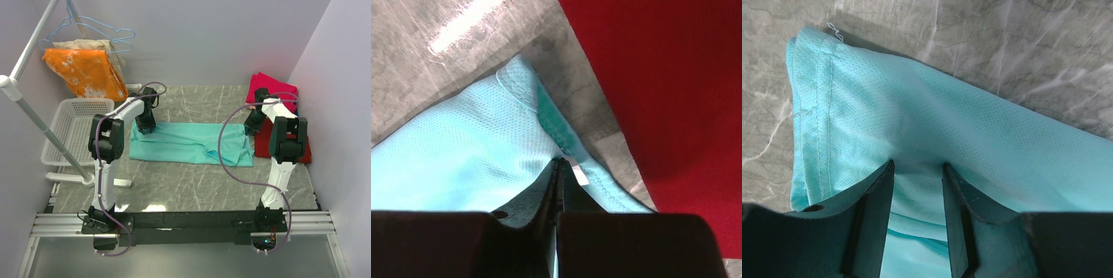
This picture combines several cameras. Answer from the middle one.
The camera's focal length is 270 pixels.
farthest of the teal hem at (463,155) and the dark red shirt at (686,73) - the teal hem
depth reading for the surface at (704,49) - 0.084 m
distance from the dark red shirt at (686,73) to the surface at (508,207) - 0.074 m
